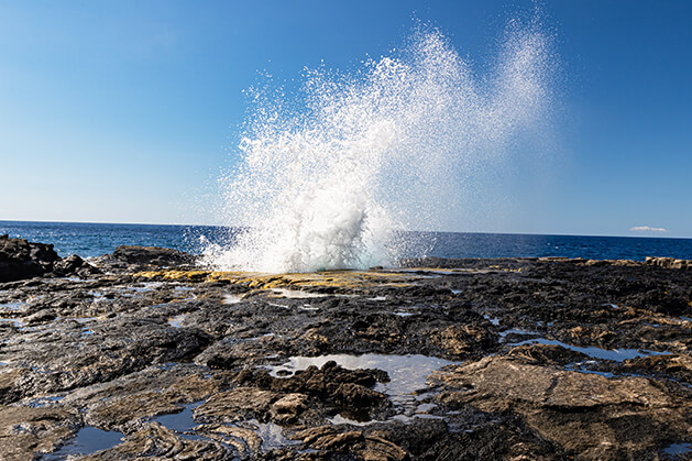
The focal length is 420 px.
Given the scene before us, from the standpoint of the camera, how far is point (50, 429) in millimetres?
6760

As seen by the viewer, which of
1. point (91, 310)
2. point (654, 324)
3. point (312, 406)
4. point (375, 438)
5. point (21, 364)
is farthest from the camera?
point (91, 310)

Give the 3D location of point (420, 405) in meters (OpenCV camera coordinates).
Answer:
(1.36, 3.10, 7.46)

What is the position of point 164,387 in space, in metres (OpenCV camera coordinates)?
(-3.40, 2.98, 8.38)

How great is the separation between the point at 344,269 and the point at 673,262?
29311 mm

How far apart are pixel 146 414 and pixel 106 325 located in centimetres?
736

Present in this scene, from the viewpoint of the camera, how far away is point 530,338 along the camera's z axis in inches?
460

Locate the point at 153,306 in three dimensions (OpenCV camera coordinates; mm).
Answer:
(-7340, 2912, 16928)

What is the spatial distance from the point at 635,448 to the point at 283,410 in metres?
5.18

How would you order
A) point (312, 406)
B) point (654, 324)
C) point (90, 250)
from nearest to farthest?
point (312, 406), point (654, 324), point (90, 250)

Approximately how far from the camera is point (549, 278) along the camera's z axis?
24.9 m

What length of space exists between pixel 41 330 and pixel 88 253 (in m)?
45.3

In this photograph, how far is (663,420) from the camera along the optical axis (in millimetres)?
6112

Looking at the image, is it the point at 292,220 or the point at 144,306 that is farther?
the point at 292,220

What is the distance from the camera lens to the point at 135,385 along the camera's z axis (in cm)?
859

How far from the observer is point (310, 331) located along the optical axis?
12128 millimetres

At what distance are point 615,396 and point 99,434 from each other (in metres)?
8.19

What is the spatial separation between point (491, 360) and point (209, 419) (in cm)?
564

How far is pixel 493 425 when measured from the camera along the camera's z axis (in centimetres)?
644

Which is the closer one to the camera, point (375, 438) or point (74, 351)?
point (375, 438)

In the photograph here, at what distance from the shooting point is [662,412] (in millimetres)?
6322

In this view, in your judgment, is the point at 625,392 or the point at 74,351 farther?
the point at 74,351

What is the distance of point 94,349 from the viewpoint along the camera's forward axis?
1042 centimetres
